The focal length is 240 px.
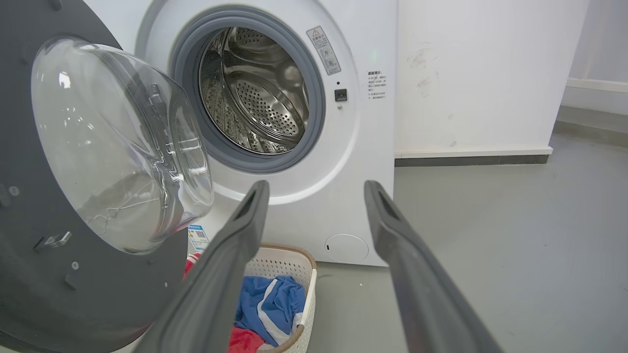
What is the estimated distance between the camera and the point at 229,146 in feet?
2.07

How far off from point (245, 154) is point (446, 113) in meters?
0.81

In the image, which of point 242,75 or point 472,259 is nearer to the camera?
point 472,259

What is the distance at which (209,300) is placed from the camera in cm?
6.1

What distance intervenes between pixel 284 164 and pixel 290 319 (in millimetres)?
335

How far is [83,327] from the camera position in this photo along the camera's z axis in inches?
7.76

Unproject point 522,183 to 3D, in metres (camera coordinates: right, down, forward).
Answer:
(0.788, 0.038, 0.880)

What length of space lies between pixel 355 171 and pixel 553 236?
653mm

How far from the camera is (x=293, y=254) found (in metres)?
0.59

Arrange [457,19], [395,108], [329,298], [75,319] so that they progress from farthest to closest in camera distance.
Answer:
1. [457,19]
2. [329,298]
3. [395,108]
4. [75,319]

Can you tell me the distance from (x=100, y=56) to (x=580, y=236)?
1115 millimetres

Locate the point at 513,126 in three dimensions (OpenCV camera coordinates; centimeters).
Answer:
(78.8, -18.5, 92.0)

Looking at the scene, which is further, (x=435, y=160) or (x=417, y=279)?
(x=435, y=160)

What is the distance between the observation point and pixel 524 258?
62.4 cm

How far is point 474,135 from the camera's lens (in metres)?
0.97

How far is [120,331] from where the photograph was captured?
0.766 feet

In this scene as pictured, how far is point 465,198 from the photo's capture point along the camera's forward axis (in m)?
0.86

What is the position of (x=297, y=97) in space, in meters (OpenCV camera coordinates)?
(-0.050, -0.268, 0.853)

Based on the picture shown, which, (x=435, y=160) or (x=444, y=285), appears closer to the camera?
(x=444, y=285)

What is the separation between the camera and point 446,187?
0.94 meters

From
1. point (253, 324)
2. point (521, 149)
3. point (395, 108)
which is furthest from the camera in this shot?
point (521, 149)

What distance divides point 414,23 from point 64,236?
1029 millimetres

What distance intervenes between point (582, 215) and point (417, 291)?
103.7 cm
